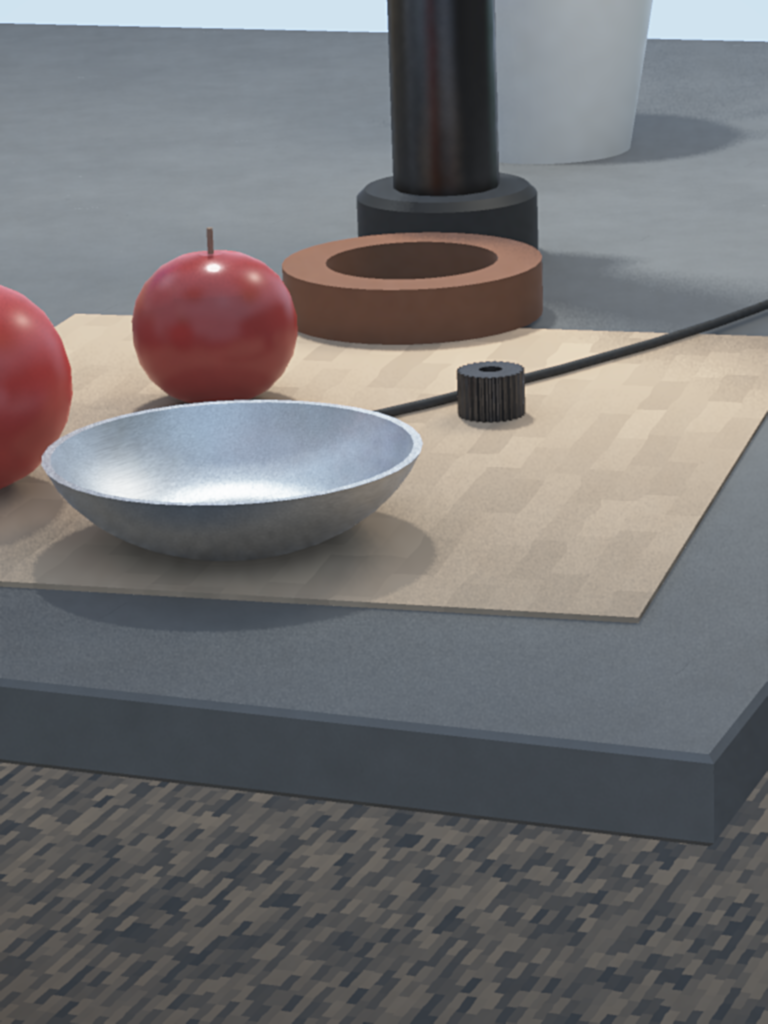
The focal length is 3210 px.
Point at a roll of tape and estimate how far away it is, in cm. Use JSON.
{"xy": [414, 307], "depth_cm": 135.9}
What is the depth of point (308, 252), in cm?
143.3
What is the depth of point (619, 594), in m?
1.036
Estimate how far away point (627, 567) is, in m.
1.062
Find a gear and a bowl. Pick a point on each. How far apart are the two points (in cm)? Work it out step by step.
Gear: at (491, 391), depth: about 123.6 cm
Bowl: at (233, 470), depth: about 115.3 cm
Difference in the image plane: about 10.1 cm
Depth difference = 123.6 - 115.3 = 8.3 cm
Distance = sqrt(difference in the image plane^2 + depth difference^2) = sqrt(10.1^2 + 8.3^2) = 13.1 cm
